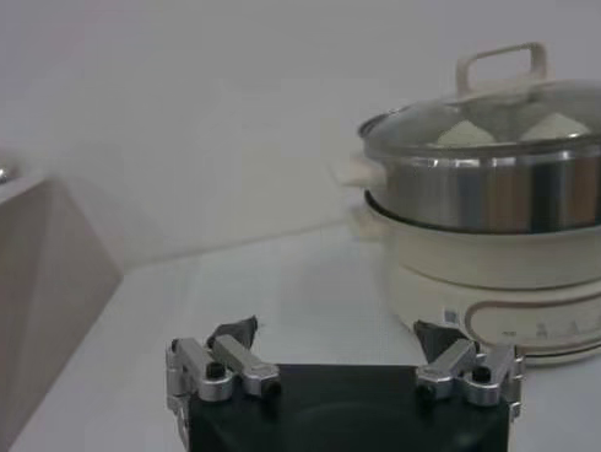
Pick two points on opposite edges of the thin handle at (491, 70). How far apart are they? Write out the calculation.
Real span ≈ 15.8 cm
Edge pixels: (456, 78), (546, 58)
Span in pixels = √((546 - 456)² + (78 - 58)²) = 92 px
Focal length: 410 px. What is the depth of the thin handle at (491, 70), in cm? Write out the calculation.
Distance = focal length · real span / span in pixels = 410 · 15.8 / 92 = 70.4 cm
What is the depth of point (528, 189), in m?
0.299
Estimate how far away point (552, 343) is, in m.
0.352
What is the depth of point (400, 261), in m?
0.414
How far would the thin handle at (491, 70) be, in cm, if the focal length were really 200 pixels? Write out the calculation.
Distance = focal length · real span / span in pixels = 200 · 15.8 / 92 = 34.3 cm
